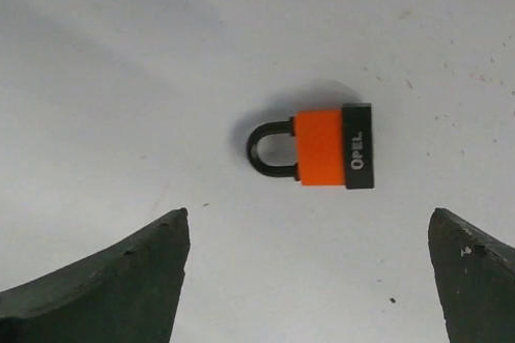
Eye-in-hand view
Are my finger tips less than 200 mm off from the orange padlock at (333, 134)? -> yes
